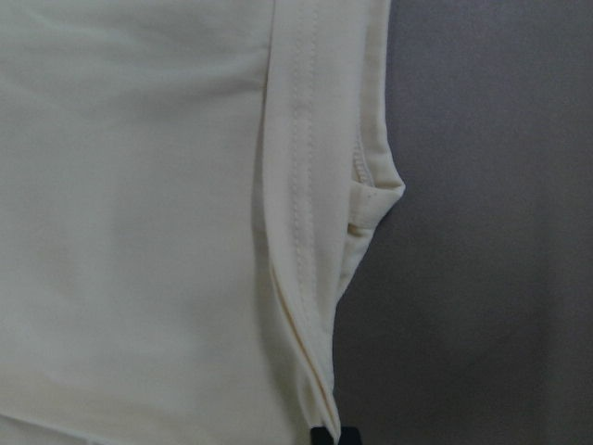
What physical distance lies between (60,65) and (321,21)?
0.374 ft

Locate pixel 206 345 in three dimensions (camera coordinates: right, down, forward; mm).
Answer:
(-37, 50, 174)

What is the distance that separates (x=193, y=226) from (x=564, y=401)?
6.66 inches

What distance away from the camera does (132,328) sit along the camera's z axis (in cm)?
17.5

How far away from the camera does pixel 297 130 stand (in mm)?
181

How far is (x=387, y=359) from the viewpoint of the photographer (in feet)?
0.587

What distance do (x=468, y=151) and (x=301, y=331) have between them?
0.105 m

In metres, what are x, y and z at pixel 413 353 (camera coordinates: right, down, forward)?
(0.048, 0.055, 0.179)

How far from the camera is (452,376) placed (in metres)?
0.177

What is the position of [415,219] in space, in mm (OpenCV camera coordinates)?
(51, -1, 185)

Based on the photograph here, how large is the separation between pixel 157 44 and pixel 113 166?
5.7 centimetres

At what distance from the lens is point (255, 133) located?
185 mm

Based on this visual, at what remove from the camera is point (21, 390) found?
169 millimetres

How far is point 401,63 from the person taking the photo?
0.630 ft

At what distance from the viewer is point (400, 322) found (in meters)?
0.180

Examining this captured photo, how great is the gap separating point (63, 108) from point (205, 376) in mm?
127

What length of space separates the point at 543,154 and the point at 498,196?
2.7cm

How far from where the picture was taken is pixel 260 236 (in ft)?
0.594
